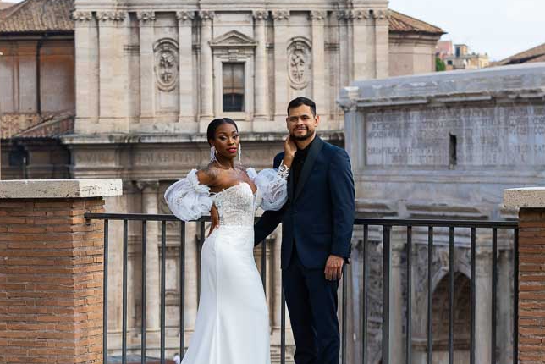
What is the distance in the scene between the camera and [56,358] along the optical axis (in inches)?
392

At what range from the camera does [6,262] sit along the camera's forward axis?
32.9 ft

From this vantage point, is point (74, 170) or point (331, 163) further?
point (74, 170)

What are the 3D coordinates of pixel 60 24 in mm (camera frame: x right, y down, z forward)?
(-7615, -5636, 61610)

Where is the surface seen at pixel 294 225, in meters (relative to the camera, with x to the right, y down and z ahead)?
(0.12, 0.23, 9.20)

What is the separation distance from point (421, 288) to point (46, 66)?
2809 cm

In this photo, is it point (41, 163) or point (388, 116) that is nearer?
point (388, 116)

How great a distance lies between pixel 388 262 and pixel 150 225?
148ft

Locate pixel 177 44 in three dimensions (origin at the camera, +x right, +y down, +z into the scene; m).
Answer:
(-3.16, -4.57, 57.06)

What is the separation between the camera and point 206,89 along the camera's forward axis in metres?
57.0

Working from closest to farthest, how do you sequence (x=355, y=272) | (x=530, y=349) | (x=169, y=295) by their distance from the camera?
(x=530, y=349)
(x=355, y=272)
(x=169, y=295)

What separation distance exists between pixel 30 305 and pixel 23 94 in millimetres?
51964

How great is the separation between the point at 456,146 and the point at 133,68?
23.7m

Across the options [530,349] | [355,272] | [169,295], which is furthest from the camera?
[169,295]

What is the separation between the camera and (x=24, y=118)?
60.3 meters

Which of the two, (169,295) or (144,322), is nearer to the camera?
(144,322)

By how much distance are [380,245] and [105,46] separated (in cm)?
2482

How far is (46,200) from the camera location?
9.93 meters

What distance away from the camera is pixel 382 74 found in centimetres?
5646

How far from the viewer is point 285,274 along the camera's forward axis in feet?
30.7

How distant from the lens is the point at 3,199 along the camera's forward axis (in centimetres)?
996

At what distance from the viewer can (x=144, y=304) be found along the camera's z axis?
11.6 meters

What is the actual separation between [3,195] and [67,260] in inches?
20.7
